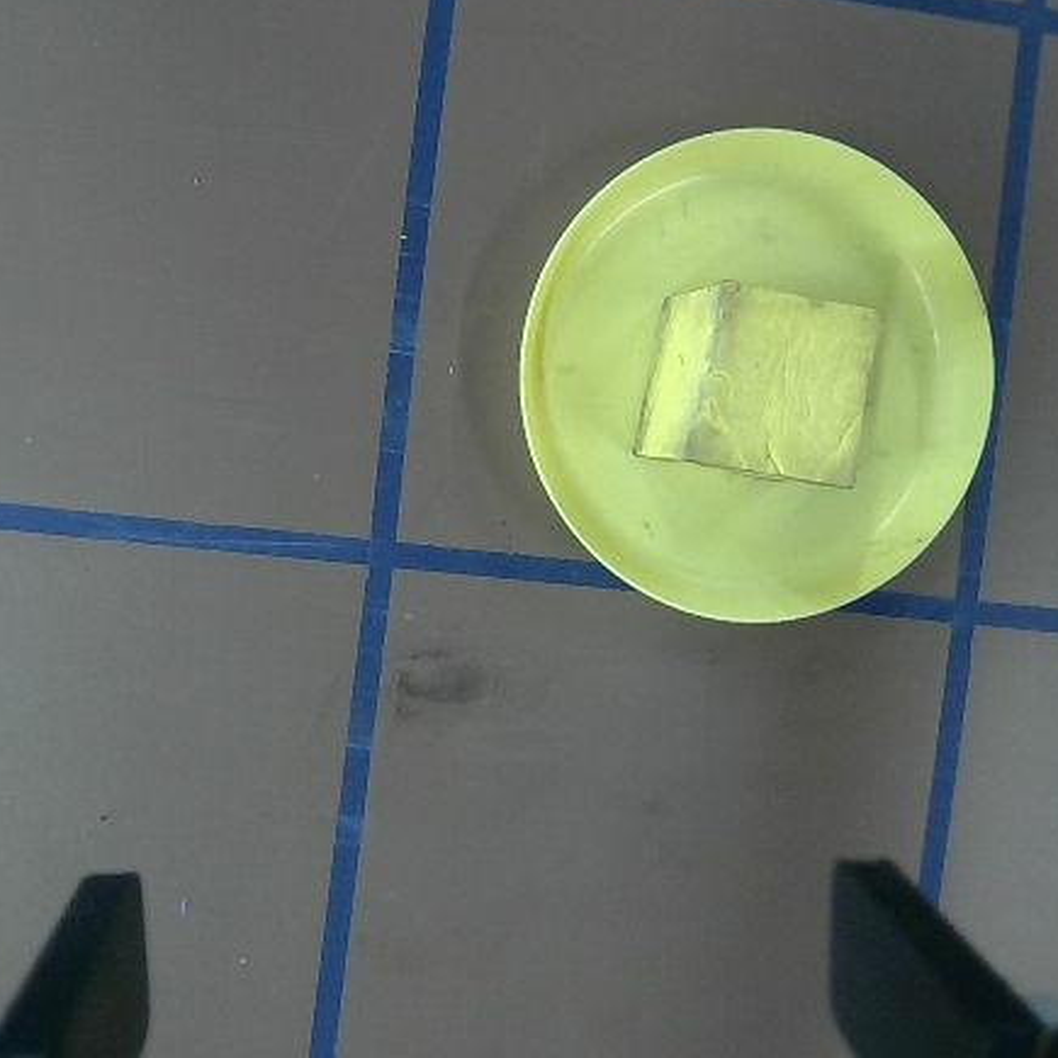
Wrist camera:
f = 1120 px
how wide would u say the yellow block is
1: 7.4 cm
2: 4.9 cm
1: 7.4 cm
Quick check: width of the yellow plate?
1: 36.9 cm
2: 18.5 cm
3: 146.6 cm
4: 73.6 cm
2: 18.5 cm
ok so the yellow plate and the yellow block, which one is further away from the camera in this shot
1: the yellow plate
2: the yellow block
1: the yellow plate
